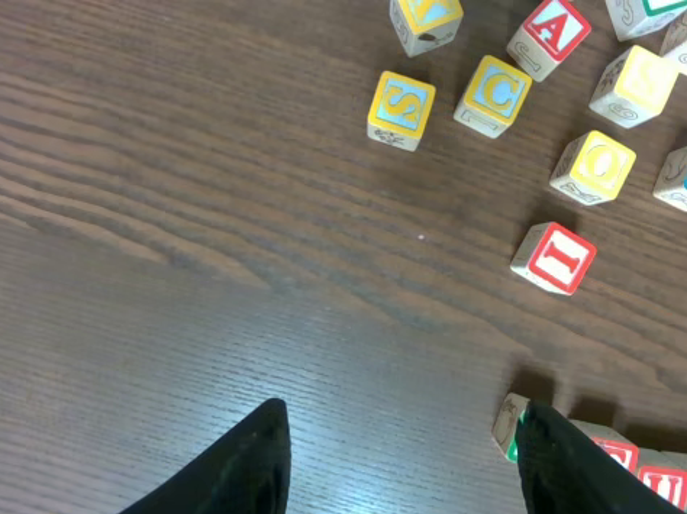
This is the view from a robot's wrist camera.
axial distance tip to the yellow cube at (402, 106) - 7.4 inches.
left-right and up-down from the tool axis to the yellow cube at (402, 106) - Right 0.0 inches, up 1.4 inches.
